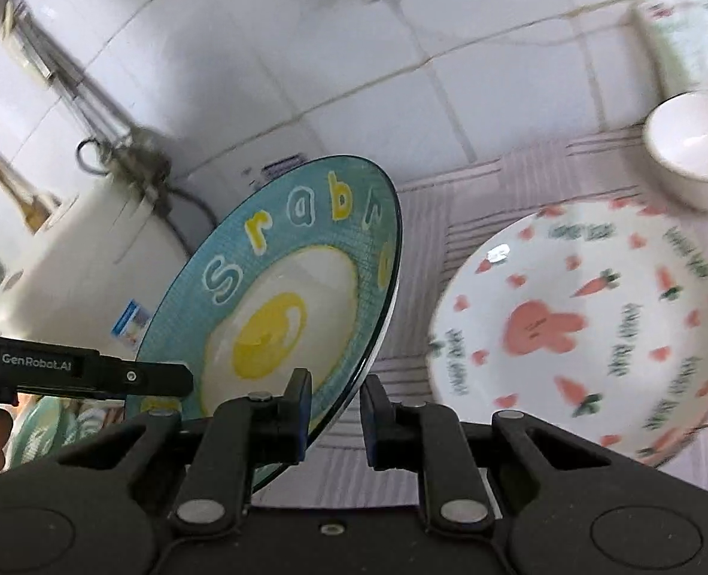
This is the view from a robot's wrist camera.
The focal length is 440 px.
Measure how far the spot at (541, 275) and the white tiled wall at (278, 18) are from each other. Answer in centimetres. Just about 33.3 cm.
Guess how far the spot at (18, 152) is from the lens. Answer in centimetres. That's 56.2 cm.
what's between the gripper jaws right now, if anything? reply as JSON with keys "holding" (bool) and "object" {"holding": true, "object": "teal plate with a fried egg design"}
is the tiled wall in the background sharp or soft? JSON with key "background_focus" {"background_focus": "soft"}
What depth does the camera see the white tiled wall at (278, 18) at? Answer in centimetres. Roughly 37.0 cm.
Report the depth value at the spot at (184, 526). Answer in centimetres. Looks like 5.2 cm.
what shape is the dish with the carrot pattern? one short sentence It's round.
